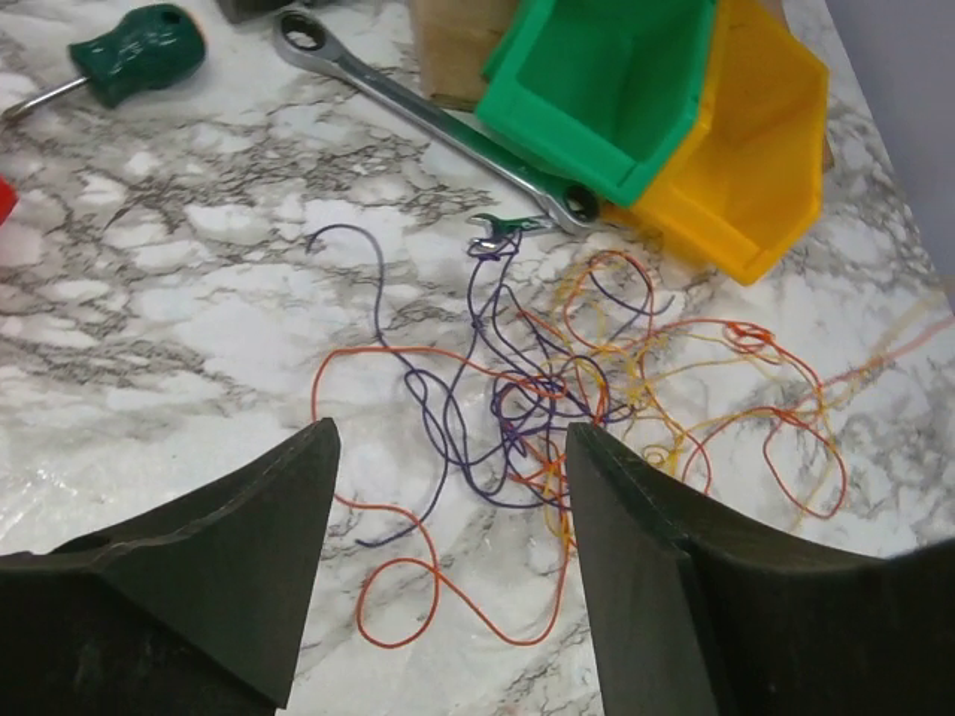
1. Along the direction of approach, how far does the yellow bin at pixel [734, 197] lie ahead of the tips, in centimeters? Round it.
Still 33 cm.
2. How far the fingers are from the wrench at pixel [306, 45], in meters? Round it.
Approximately 0.30 m.
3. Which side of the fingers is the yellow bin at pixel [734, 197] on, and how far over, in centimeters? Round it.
For the yellow bin at pixel [734, 197]: 21 cm right.
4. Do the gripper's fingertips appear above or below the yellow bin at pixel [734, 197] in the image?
In the image, the gripper's fingertips are below the yellow bin at pixel [734, 197].
